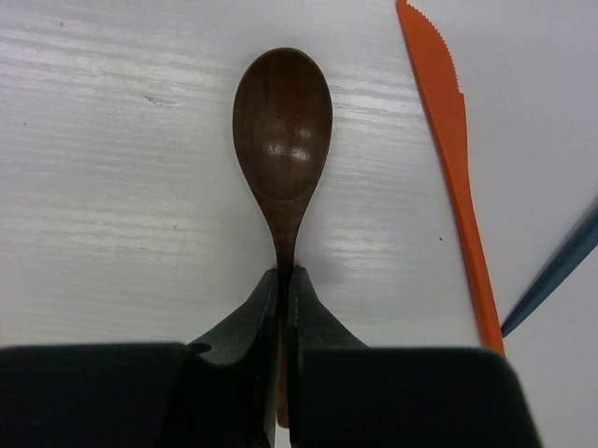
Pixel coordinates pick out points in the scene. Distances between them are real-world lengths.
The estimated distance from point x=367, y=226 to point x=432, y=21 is three inches.
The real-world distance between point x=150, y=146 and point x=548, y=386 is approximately nine inches.
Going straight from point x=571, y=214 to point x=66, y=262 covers eight inches.
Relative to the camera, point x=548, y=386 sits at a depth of seven inches.
